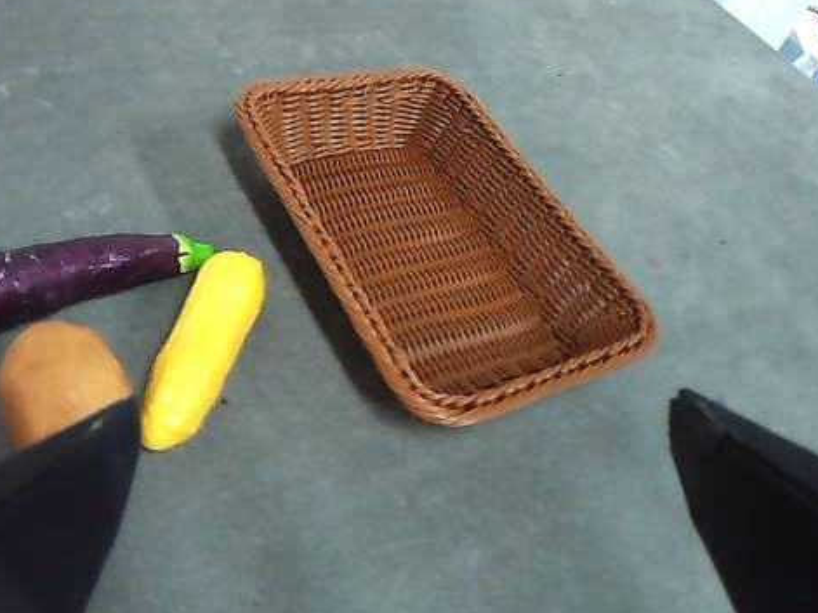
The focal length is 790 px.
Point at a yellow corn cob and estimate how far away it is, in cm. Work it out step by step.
Position in the image: (200, 346)
Endpoints: (154, 450), (246, 254)
Span in the image = sqrt((246 - 154)^2 + (450 - 254)^2) = 217 px
Physical span ≈ 12.8 cm
Depth = focal length * physical span / span in the image = 790 * 12.8 / 217 = 46.6 cm
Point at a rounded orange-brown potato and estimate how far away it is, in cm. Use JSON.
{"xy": [61, 379], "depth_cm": 37.1}
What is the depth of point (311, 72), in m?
0.69
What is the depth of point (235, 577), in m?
0.39
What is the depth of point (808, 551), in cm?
9.6
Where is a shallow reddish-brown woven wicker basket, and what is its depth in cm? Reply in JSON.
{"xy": [438, 233], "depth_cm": 58.8}
